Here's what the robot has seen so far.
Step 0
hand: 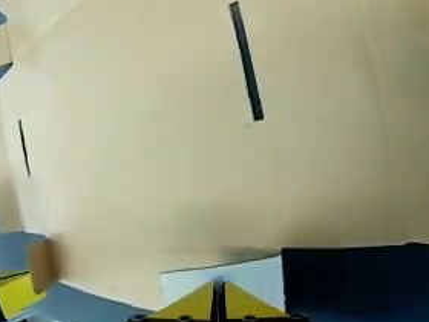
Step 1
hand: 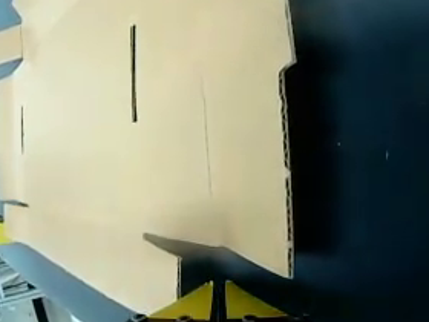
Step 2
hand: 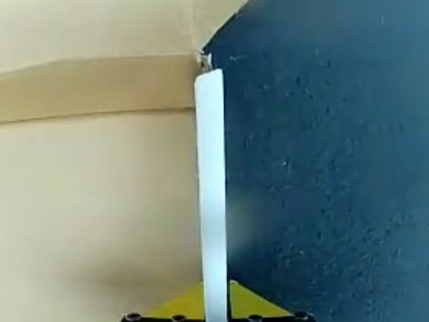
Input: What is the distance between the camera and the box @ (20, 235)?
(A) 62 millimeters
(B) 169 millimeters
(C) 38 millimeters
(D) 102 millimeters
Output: D
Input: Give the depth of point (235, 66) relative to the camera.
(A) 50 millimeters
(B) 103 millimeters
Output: B
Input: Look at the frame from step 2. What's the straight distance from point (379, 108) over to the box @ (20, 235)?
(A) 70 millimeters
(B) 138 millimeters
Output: B
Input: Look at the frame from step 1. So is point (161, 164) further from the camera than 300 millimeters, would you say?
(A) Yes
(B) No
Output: B
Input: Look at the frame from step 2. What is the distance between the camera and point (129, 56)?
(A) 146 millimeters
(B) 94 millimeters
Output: B
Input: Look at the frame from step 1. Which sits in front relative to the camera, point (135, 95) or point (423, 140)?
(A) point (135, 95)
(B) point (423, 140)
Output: B
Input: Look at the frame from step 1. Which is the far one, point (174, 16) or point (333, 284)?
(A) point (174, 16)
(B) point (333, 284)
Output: A
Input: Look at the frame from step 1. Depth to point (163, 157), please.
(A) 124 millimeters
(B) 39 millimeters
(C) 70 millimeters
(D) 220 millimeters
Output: A
